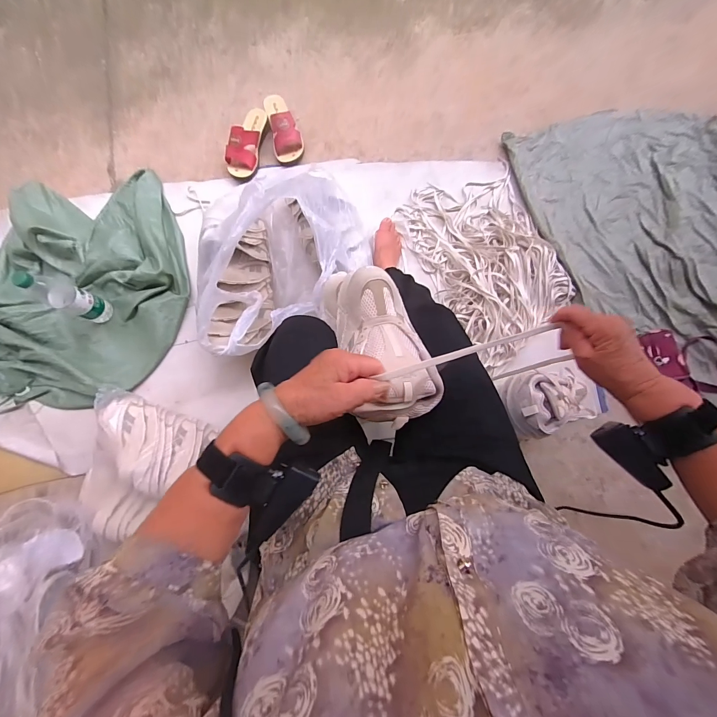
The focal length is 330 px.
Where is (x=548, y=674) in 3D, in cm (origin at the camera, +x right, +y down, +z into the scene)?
(9.4, 15.6, 16.5)

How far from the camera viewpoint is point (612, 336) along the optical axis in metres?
0.337

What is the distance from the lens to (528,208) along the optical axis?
0.960 metres

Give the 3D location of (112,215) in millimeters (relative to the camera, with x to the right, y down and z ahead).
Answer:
(-676, -392, 920)

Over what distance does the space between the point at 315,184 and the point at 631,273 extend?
90.4cm

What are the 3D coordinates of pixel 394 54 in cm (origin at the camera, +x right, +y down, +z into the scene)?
(11.8, -100.9, 111.1)

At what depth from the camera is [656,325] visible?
3.035 feet

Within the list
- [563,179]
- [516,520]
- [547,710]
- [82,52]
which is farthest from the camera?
[82,52]

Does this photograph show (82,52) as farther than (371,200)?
Yes

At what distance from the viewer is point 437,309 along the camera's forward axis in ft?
1.875

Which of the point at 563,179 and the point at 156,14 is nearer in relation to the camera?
the point at 563,179

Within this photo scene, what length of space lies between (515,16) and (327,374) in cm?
160.8

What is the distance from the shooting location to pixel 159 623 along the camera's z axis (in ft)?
0.686

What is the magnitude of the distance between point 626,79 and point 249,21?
1248mm

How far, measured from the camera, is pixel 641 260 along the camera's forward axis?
3.114 ft

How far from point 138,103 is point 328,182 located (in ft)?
2.625

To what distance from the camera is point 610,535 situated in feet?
2.714

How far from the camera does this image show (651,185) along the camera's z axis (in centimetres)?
101.5

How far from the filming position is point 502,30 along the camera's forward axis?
116.3cm

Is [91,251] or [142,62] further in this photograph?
[142,62]

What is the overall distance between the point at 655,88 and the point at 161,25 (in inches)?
63.70

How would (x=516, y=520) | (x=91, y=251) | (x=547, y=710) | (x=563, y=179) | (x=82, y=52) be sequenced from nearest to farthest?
1. (x=547, y=710)
2. (x=516, y=520)
3. (x=91, y=251)
4. (x=563, y=179)
5. (x=82, y=52)

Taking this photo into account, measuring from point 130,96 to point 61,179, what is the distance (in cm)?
34.0
